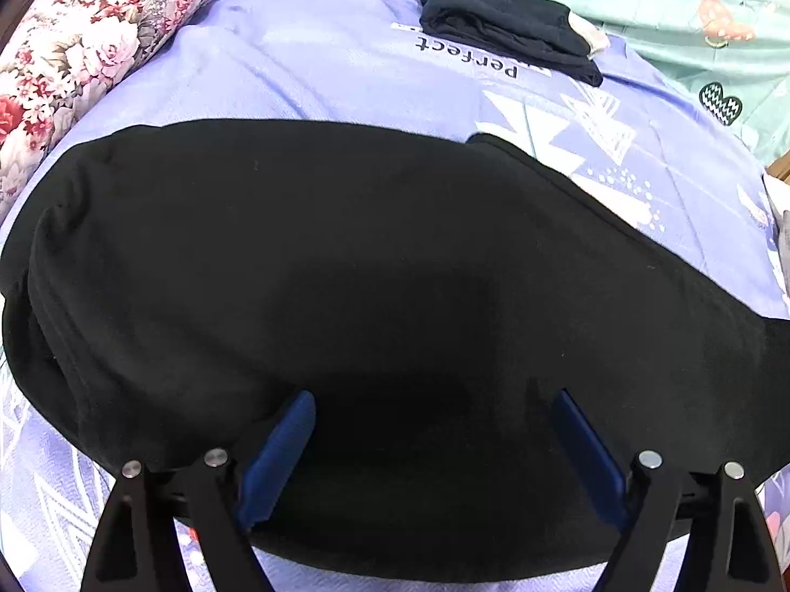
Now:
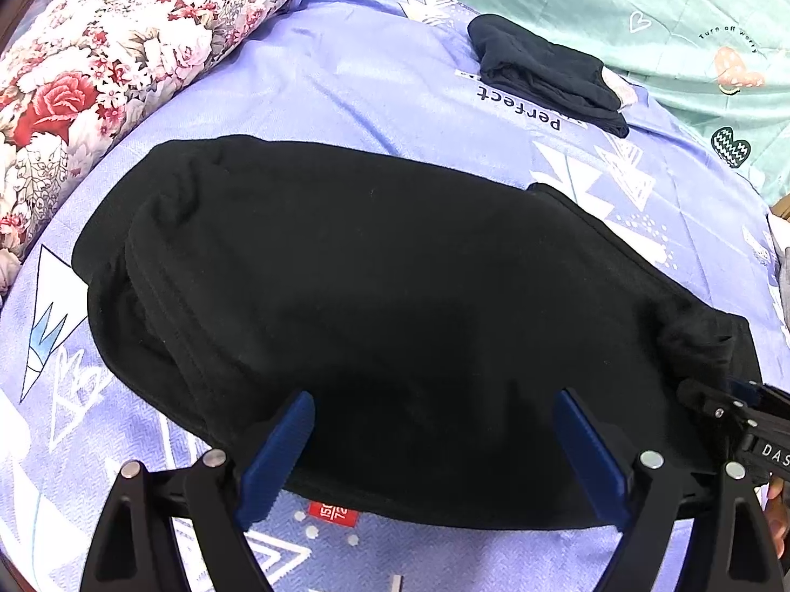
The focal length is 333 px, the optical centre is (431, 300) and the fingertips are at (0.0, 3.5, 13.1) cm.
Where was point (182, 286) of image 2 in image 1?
[65, 297]
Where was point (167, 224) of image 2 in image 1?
[58, 234]
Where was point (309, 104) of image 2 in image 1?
[224, 81]
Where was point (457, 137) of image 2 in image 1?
[386, 92]
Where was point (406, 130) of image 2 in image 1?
[326, 91]
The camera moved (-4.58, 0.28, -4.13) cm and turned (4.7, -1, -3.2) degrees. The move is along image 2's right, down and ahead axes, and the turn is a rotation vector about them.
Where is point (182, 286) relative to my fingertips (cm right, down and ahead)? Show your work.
Match in image 1: (65, 297)
Lens distortion: too large to triangulate
Depth ~ 12.2 cm
Right of the camera ~ -11.5 cm
Down from the camera ~ -0.7 cm
From the fingertips = (right, down, depth) - fingertips = (-11.5, -0.7, 12.2) - (0.0, 3.5, 13.1) = (-11.5, -4.2, -0.9) cm
Between the fingers? no
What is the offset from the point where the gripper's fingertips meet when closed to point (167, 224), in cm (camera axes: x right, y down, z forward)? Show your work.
Match in image 1: (58, 234)
Lens distortion: too large to triangulate
Depth ~ 12.6 cm
Right of the camera ~ -13.4 cm
Down from the camera ~ -3.9 cm
From the fingertips = (right, down, depth) - fingertips = (-13.4, -3.9, 12.6) - (0.0, 3.5, 13.1) = (-13.4, -7.4, -0.5) cm
Between the fingers? no
